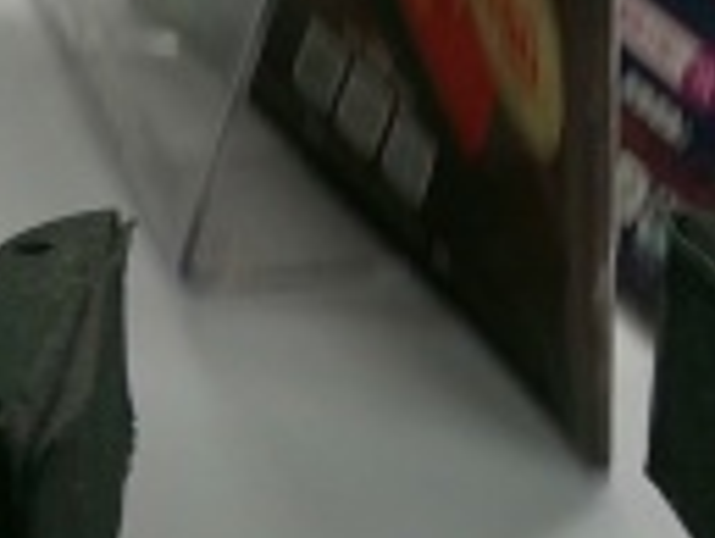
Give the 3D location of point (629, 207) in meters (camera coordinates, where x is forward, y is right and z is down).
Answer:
(0.322, 0.071, -0.016)

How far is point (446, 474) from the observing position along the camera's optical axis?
261mm

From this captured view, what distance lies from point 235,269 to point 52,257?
19.4 centimetres

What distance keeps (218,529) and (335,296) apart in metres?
0.079

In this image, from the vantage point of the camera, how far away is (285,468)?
9.71 inches

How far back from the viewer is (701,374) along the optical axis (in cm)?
9.3

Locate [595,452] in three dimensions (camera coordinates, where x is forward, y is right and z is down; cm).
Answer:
(27.5, 5.3, 4.1)

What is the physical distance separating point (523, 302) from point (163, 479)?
9.2cm

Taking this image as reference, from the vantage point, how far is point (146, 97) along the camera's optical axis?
0.307 meters

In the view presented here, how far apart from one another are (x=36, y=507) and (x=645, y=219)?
26.6 centimetres

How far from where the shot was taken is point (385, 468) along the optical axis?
10.09 inches

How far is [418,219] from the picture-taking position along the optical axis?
0.297 metres

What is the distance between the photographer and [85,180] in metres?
0.294

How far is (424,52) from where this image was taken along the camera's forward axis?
26.0 cm

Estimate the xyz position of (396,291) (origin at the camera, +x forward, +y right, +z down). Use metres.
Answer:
(0.302, 0.009, 0.005)

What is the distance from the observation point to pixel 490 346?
0.971ft
